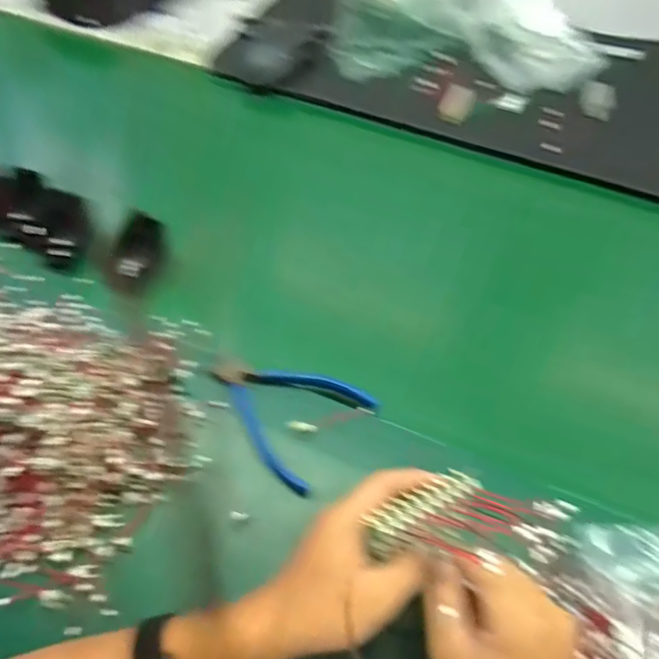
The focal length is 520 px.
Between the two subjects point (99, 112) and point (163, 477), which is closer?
point (163, 477)

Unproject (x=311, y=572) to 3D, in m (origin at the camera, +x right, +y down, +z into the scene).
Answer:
(-0.010, 0.143, 0.284)

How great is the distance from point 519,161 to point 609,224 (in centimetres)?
17.7

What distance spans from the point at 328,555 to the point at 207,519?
114mm

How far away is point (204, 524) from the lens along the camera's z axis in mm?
356

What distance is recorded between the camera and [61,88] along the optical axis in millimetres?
957

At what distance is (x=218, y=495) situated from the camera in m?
0.369

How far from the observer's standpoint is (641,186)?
938 mm

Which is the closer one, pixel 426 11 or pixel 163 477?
pixel 163 477

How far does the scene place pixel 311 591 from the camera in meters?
0.280

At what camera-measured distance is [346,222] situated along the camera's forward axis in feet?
3.339

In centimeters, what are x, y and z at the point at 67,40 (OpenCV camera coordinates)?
(-39.5, -41.6, 85.4)

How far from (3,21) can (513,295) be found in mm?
894

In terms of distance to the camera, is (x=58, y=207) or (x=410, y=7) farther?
(x=410, y=7)

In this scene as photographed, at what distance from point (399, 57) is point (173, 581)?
702 millimetres

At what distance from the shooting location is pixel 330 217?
1010 millimetres

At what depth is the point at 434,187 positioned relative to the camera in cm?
101.9

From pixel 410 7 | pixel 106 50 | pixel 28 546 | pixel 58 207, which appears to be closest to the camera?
pixel 28 546

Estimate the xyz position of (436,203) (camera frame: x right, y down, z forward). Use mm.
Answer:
(186, -209, 1019)

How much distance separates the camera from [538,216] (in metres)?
0.979

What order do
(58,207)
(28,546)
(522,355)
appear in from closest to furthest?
(28,546) < (58,207) < (522,355)

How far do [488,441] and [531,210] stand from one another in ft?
1.319

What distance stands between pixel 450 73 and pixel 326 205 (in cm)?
29.6
